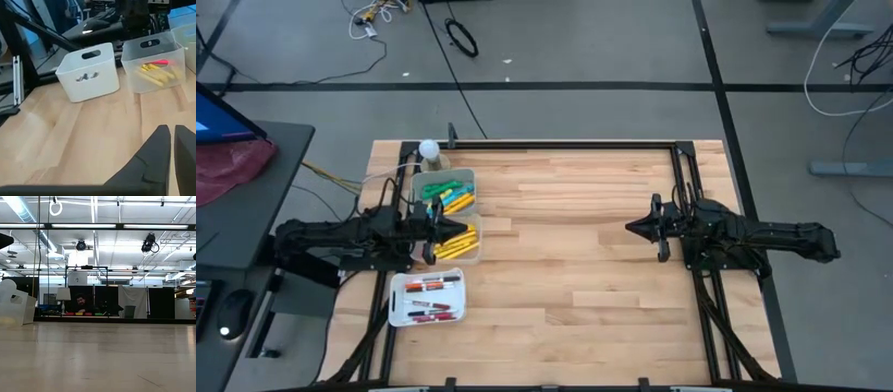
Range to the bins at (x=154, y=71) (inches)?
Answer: approx. 19.8 inches
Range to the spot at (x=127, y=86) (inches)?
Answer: approx. 23.2 inches
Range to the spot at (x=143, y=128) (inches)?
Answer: approx. 16.1 inches
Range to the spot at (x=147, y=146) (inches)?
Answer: approx. 3.2 inches
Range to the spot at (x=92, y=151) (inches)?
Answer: approx. 15.7 inches
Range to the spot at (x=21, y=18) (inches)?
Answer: approx. 28.2 inches
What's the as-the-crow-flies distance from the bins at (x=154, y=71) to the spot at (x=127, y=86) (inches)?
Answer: approx. 4.1 inches
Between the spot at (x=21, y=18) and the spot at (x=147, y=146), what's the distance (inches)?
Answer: approx. 28.2 inches
